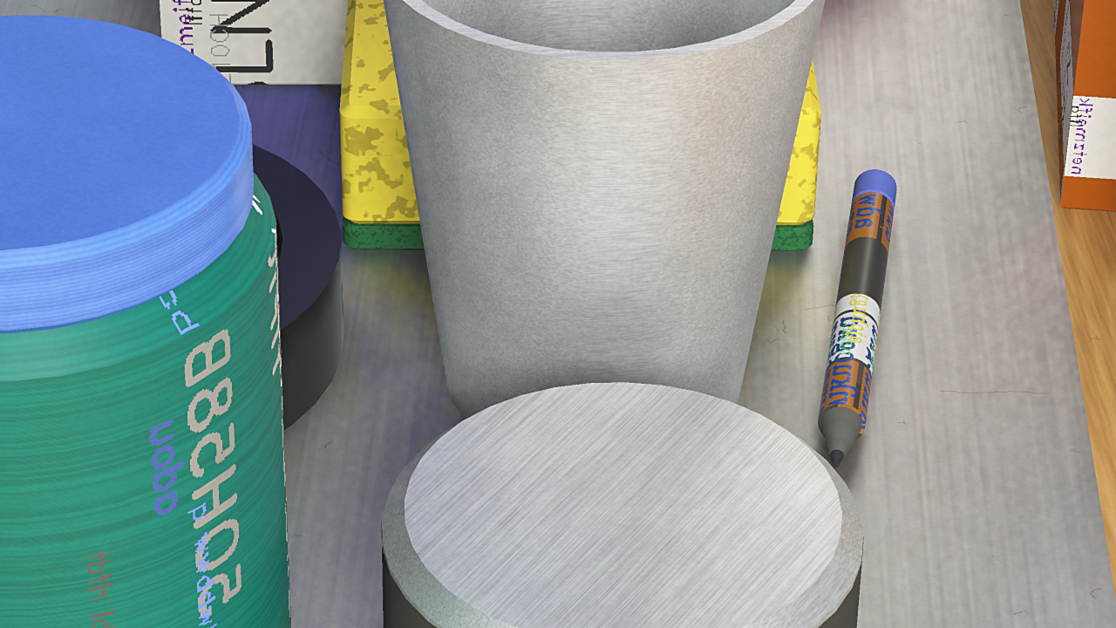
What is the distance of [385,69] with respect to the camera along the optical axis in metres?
0.72

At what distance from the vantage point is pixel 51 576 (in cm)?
52.8

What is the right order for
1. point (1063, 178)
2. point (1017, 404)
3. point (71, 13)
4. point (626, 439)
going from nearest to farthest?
1. point (626, 439)
2. point (1017, 404)
3. point (1063, 178)
4. point (71, 13)

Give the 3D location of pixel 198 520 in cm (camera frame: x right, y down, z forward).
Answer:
(-5.8, 3.3, 53.7)

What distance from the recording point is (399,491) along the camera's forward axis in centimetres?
59.6

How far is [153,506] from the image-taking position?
1.735 feet

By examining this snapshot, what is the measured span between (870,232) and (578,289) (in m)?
0.11

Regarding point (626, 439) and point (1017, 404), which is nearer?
point (626, 439)

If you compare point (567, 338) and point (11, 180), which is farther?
point (567, 338)

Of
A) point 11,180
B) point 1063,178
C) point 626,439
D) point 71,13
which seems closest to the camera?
point 11,180

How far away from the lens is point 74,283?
50.4cm

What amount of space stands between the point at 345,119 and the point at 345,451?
8.1 cm

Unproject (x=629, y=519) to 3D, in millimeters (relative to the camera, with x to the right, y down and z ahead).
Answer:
(12, 36, 587)

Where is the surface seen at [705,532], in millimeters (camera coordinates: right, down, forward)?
(26, 38, 584)

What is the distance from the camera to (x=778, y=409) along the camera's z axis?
67.7cm

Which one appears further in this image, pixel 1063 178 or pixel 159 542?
pixel 1063 178

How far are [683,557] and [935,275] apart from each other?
0.16m

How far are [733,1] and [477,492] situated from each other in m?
0.13

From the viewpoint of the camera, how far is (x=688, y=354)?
25.50 inches

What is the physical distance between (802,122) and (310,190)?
0.10m

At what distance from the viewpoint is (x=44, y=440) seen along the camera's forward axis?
1.685 ft

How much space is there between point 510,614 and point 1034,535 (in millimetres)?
127

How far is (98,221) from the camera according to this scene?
0.51 m
